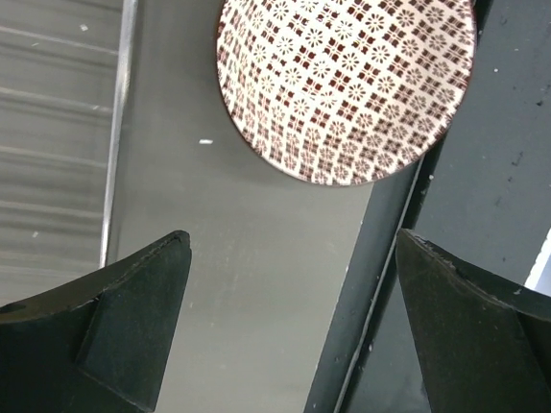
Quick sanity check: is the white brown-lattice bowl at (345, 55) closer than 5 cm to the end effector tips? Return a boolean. False
